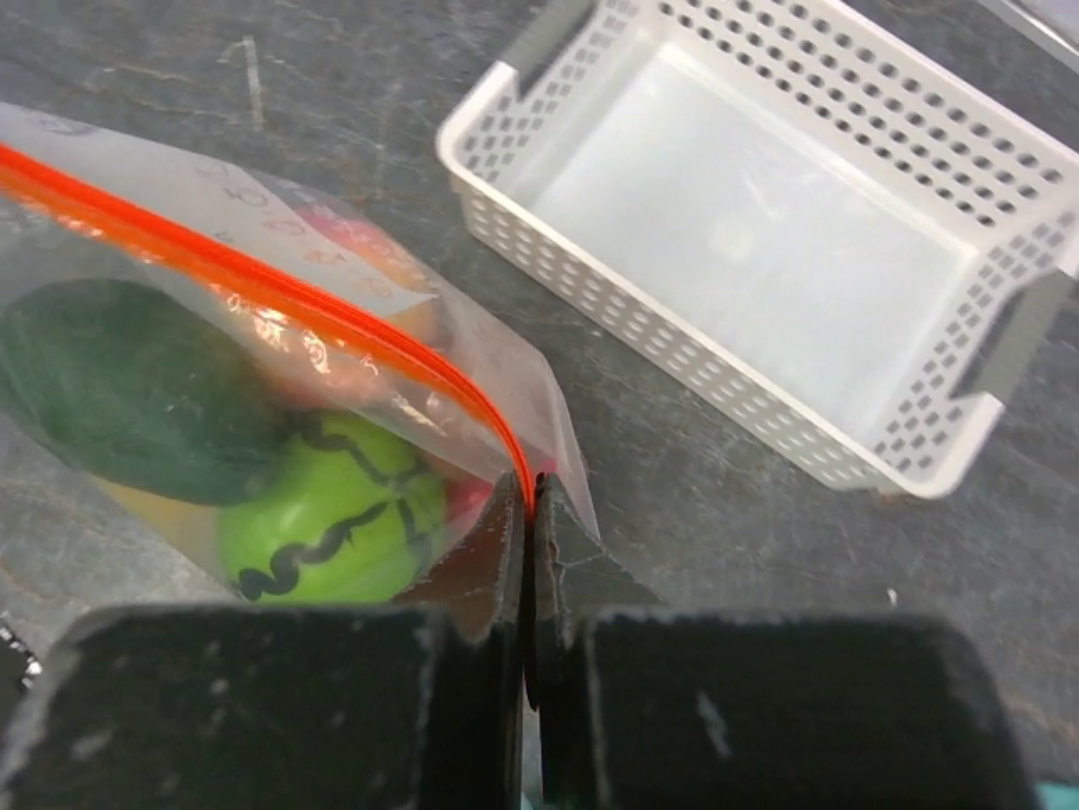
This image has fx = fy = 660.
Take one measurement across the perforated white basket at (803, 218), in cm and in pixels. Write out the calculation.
Real span ~ 29.6 cm
Edge pixels: (518, 41), (1024, 366)
Span in the image = sqrt((1024 - 518)**2 + (366 - 41)**2) = 601 px
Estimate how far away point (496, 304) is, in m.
0.390
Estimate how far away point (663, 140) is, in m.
0.417
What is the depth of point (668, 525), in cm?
37.0
